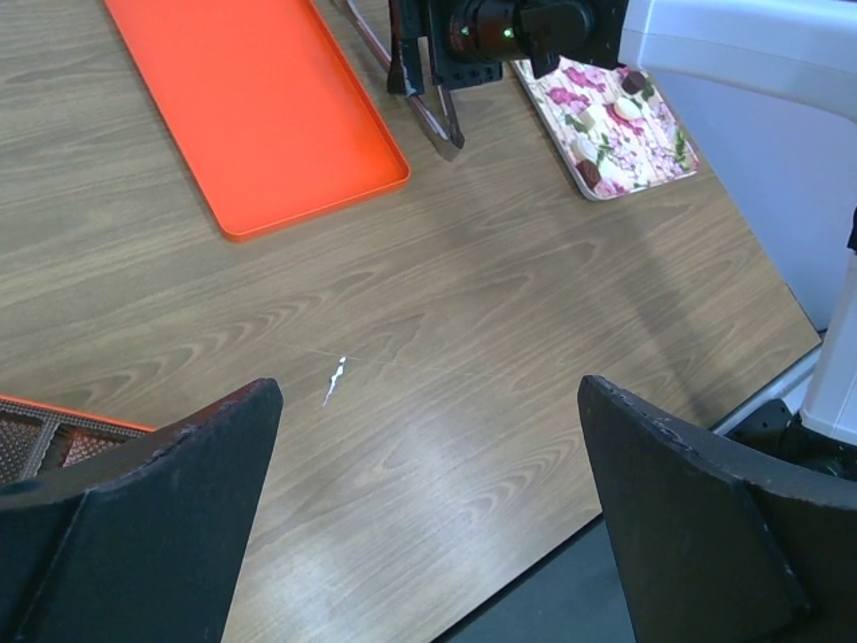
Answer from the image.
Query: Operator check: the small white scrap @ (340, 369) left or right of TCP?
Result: For alignment with the small white scrap @ (340, 369), the direction of travel is left.
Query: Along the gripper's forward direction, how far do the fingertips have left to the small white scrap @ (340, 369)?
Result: The forward distance from the fingertips along the gripper's axis to the small white scrap @ (340, 369) is 186mm.
